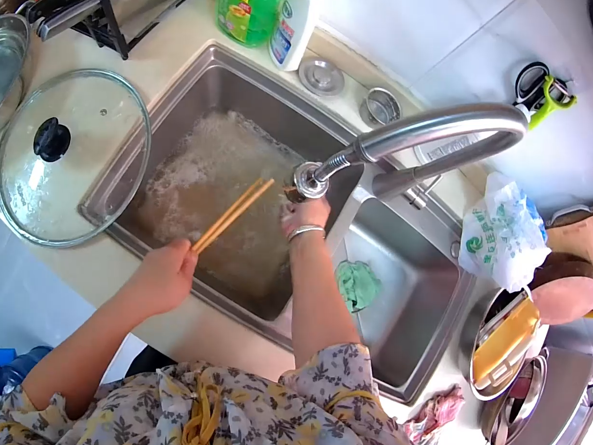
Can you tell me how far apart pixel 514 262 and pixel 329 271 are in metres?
0.370

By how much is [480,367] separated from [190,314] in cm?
53.4

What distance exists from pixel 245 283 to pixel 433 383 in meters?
0.468

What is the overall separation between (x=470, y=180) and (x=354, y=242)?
313 mm

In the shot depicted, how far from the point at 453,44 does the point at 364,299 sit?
561mm

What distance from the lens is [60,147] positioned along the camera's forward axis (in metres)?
0.322

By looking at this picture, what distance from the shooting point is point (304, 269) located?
41.9cm

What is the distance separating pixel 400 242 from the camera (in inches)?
28.41

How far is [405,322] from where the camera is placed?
692mm

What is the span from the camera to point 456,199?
22.67 inches

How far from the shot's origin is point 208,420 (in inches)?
7.96

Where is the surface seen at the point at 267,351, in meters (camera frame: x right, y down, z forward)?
(-0.041, 0.201, 0.432)

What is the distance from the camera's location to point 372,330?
2.286ft

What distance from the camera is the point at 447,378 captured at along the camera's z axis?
21.32 inches

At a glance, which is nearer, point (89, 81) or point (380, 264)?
point (89, 81)

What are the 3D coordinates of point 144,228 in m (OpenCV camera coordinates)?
(-0.311, 0.014, 0.553)

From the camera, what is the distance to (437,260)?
720 mm

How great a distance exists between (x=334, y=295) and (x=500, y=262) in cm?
35.4

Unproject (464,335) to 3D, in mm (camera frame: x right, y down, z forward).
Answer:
(366, 235, 526)
